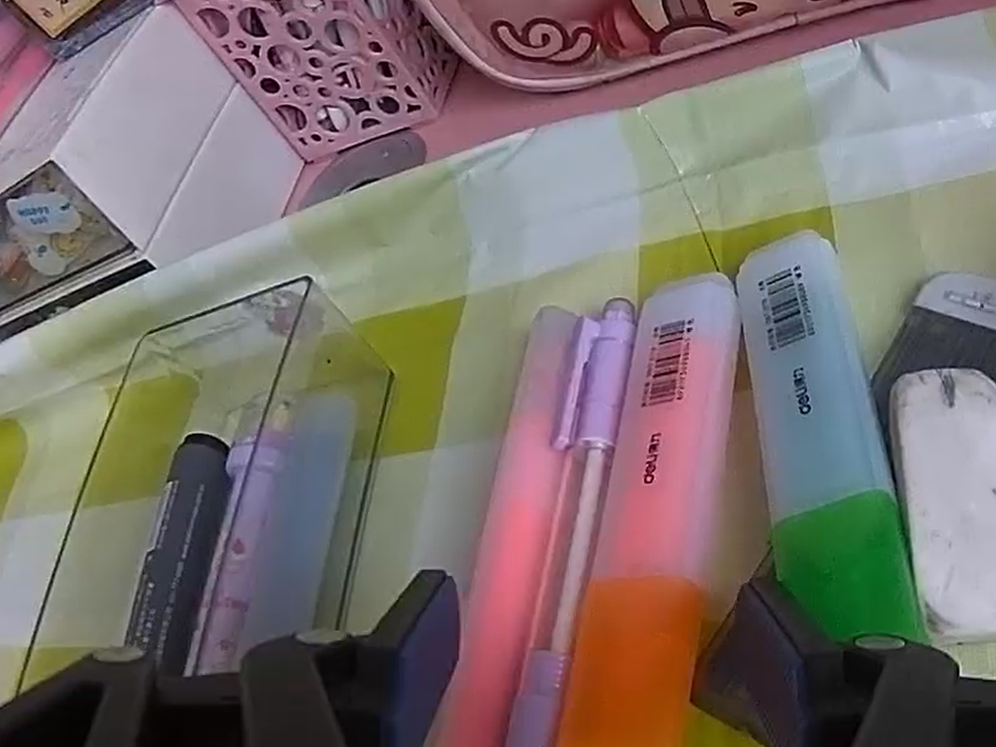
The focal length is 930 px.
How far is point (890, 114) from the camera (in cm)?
23.5
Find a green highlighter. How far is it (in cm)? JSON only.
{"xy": [816, 451], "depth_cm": 17.3}
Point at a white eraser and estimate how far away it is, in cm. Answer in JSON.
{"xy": [964, 498], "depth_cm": 15.6}
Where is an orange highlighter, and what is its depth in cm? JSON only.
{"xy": [659, 498], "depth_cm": 18.7}
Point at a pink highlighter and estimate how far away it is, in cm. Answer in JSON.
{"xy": [518, 498], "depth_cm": 20.4}
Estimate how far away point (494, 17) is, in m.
0.285
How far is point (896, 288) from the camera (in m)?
0.212
